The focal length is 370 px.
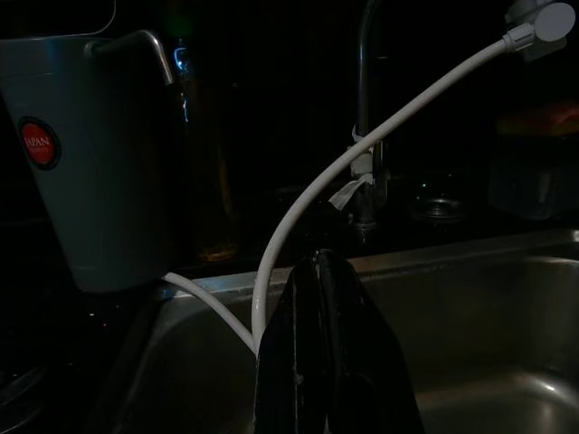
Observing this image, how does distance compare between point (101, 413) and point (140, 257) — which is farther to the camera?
point (140, 257)

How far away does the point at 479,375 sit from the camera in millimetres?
473

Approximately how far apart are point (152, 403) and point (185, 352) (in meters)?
0.063

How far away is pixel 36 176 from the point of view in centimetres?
34.7

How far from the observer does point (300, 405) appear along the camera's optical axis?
6.1cm

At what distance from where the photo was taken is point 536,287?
17.49 inches

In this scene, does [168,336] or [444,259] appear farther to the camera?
[444,259]

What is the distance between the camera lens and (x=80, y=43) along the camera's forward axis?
30.8 centimetres

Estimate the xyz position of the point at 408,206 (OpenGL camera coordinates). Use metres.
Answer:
(0.166, 0.005, -0.506)

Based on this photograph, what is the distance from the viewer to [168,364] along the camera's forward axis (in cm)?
35.5

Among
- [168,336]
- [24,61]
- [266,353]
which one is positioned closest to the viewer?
[266,353]

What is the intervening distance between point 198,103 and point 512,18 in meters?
0.313

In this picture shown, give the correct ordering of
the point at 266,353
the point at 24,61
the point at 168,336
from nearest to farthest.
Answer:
1. the point at 266,353
2. the point at 24,61
3. the point at 168,336

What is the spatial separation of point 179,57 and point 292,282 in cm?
35.5

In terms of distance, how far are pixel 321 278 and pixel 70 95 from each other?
0.326 metres

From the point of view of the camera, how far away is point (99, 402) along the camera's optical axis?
264 mm

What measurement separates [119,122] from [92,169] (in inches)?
2.01

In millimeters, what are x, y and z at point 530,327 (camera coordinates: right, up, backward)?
(307, -150, -457)

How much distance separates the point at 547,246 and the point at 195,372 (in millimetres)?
449

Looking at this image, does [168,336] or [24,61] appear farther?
[168,336]

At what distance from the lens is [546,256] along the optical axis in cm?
44.1

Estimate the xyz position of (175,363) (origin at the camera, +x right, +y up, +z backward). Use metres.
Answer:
(-0.114, -0.154, -0.362)

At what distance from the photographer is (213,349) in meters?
0.394
